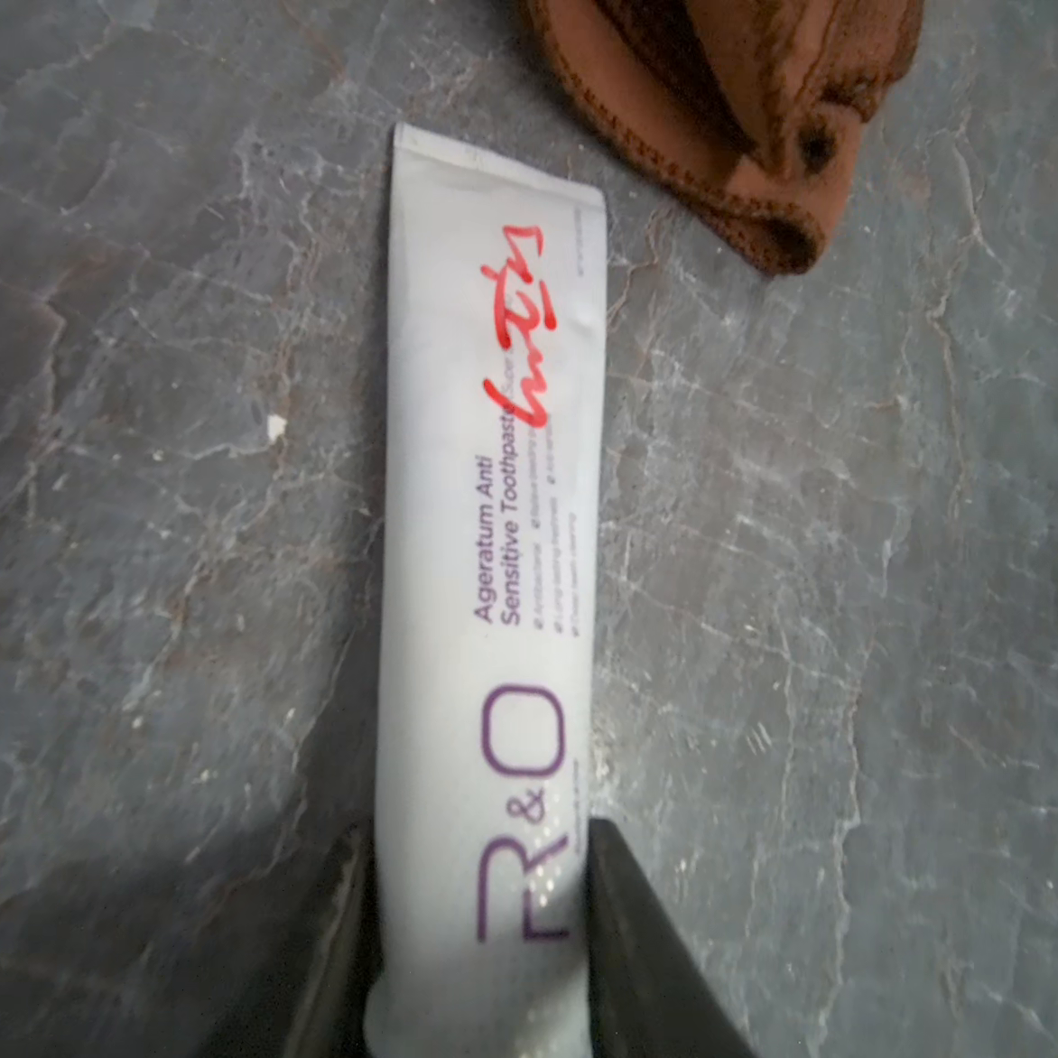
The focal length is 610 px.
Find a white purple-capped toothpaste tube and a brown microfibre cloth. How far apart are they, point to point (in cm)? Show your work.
White purple-capped toothpaste tube: at (476, 1009), depth ≈ 7.7 cm
Brown microfibre cloth: at (735, 92), depth ≈ 14.2 cm
Gap across the image ≈ 16.5 cm
Depth gap = 14.2 − 7.7 = 6.5 cm
Straight-line distance = √(gap across the image² + depth gap²) = √(16.5² + 6.5²) = 17.7 cm
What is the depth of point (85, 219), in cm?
10.6
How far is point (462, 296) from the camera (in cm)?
11.5
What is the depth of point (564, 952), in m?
0.080
